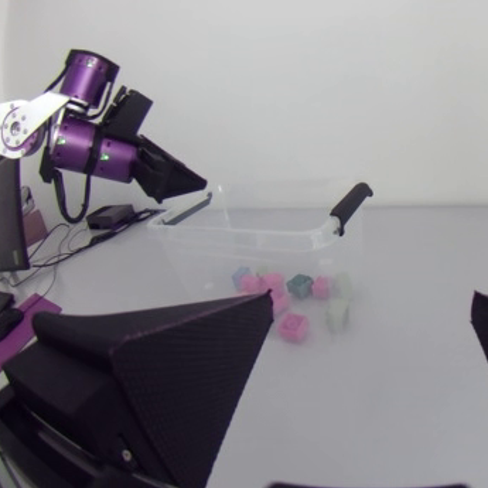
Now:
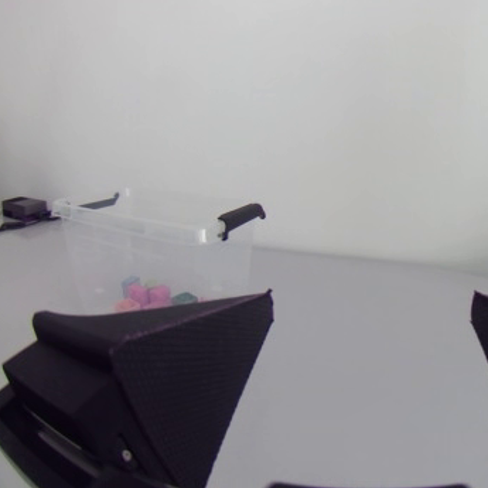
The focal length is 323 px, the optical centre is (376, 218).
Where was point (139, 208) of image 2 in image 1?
[240, 207]
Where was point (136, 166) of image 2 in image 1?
[220, 151]
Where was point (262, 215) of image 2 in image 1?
[370, 194]
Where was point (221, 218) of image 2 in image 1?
[333, 213]
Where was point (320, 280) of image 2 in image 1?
[429, 237]
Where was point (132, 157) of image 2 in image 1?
[213, 144]
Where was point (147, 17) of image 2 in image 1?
[190, 9]
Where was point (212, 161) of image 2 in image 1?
[299, 132]
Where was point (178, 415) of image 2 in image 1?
on the gripper
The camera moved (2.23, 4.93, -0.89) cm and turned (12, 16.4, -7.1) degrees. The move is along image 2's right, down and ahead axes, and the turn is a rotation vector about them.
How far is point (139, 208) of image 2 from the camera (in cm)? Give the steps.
Same point in image 1: (240, 207)
Lens distortion: too large to triangulate
Estimated depth ≈ 42.9 cm
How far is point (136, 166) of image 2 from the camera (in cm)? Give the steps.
Same point in image 1: (220, 151)
Lens distortion: too large to triangulate
Estimated depth ≈ 72.5 cm
